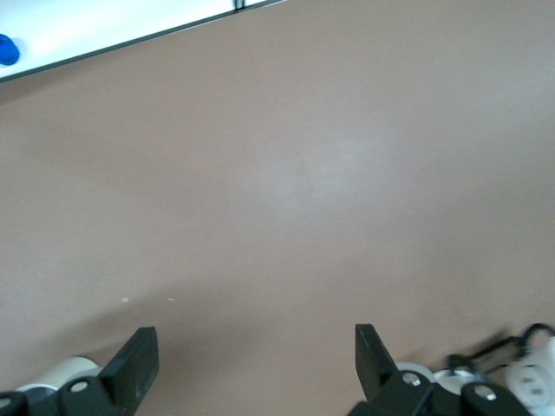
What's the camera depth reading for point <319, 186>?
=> 53.1 centimeters
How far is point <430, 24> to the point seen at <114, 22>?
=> 51.2 centimeters
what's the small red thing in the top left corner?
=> it's actually blue, a small rounded object sitting against the white panel.
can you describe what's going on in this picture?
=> a plain beige-brown surface fills most of the view, with a soft shine near the middle. two dark gripper fingers poke in from the bottom, and there's a white item with a black cord in the lower right. at the top left is part of a bright white panel with a dark edge and something small on it.
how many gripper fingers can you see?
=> two
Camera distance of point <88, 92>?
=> 49.8 centimeters
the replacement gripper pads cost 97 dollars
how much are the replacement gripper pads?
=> 97 dollars
